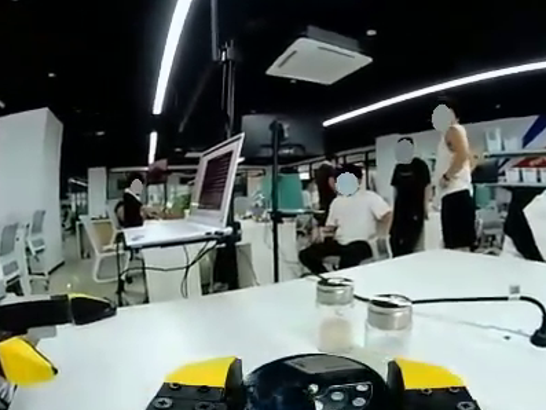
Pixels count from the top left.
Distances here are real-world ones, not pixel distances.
Q: So how far is point column 356, row 62 from point column 487, row 238?
A: ~320 cm.
Q: So how far is point column 285, row 135 from point column 350, row 339?
A: ~185 cm.
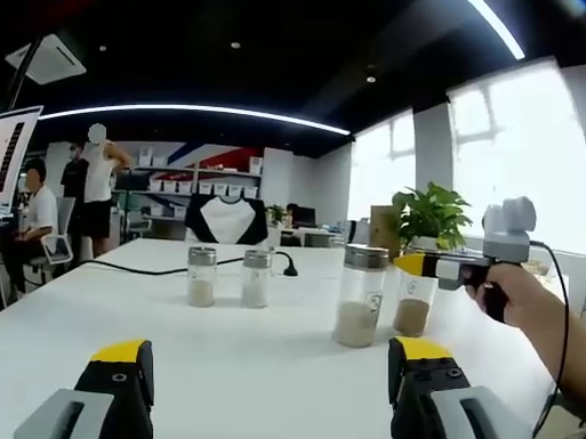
Q: So how far is point column 447, row 153 from point column 263, row 367?
A: ~298 cm.
Q: So how far is point column 360, row 72 from point column 375, row 359?
A: ~309 cm.
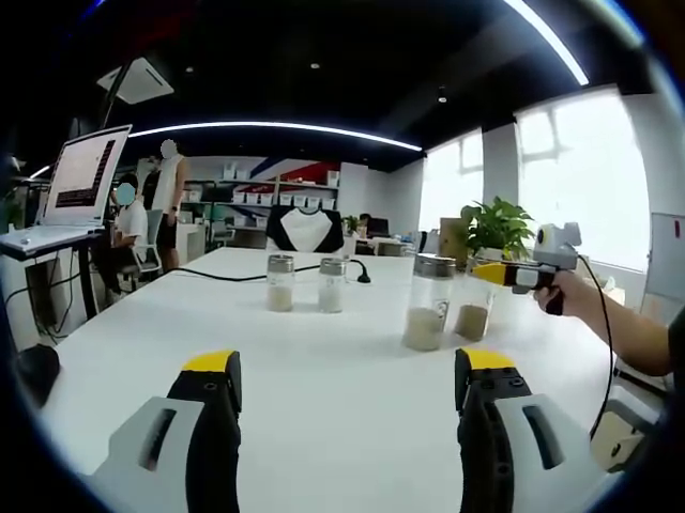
Q: So how far is point column 365, row 171 from point column 456, row 420?
A: ~549 cm.
Q: So how far is point column 484, row 221 from point column 527, row 198?
A: ~194 cm.
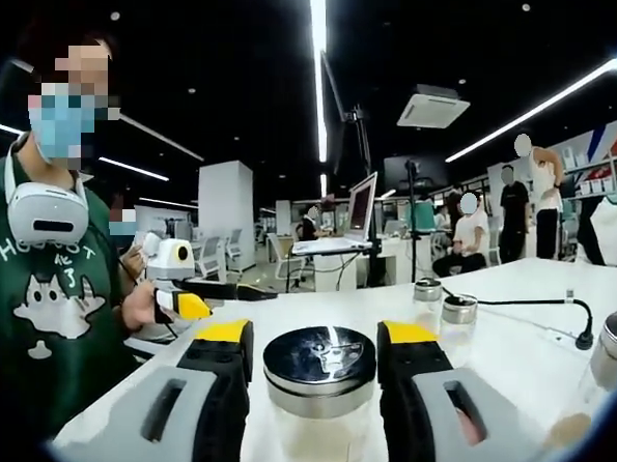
Q: So how far is point column 244, row 235 from point column 323, row 345?
A: ~445 cm.
Q: So how far is point column 368, row 243 from point column 269, row 67?
A: ~221 cm.
